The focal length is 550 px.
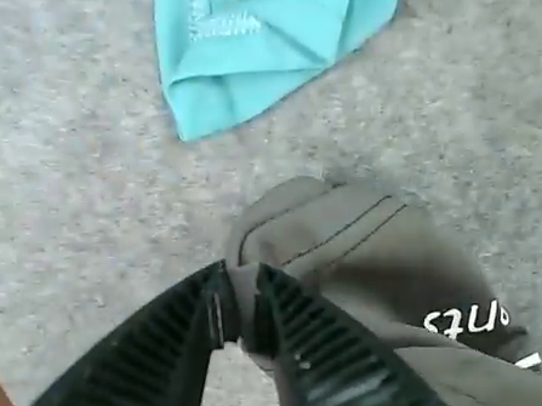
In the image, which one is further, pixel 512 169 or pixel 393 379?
pixel 512 169

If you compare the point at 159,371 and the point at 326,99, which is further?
the point at 326,99

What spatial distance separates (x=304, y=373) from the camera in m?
0.093

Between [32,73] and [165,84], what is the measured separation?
0.166 ft

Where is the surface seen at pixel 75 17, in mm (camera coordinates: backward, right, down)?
(-176, -63, -60)

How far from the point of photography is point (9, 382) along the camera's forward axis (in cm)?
24.6

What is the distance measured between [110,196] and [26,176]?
1.21 inches

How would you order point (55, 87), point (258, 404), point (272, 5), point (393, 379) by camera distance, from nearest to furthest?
point (393, 379) < point (272, 5) < point (55, 87) < point (258, 404)

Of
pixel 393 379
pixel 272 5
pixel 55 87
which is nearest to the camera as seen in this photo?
pixel 393 379

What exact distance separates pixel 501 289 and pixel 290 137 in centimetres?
11.1

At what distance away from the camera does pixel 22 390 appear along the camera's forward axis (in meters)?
0.249

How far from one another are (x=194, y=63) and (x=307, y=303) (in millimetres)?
84

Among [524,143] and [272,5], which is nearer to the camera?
[272,5]

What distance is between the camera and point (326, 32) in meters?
0.154

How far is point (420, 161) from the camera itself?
7.98 inches

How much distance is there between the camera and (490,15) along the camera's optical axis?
0.178 m

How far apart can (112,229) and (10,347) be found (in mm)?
75

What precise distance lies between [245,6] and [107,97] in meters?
0.062

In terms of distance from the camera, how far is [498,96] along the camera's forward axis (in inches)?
7.54

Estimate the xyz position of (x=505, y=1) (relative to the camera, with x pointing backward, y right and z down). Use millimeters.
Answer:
(-177, 76, -65)

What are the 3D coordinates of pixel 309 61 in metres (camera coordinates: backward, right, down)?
(-0.161, 0.011, -0.042)

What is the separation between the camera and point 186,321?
0.109 metres

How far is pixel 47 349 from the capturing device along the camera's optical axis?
0.239m
